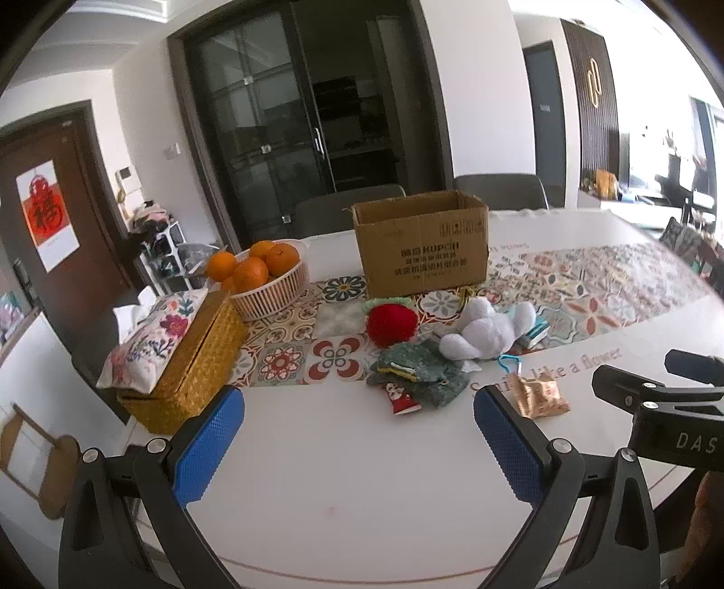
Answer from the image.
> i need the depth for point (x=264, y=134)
Its depth is about 143.5 centimeters.
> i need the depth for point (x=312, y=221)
Its depth is about 87.4 centimeters.
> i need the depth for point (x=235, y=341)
Its depth is about 47.4 centimeters.
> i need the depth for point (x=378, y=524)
Its depth is about 21.9 centimeters.
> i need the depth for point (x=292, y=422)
Its depth is about 34.5 centimeters.
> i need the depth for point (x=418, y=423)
Its depth is about 31.2 centimeters.
